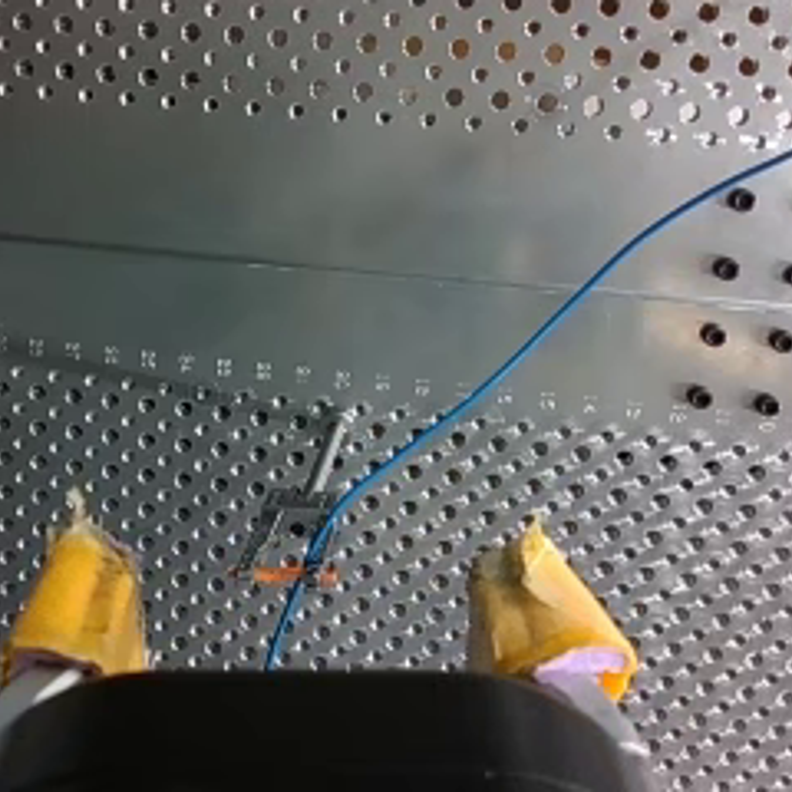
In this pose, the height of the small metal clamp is 140 millimetres.
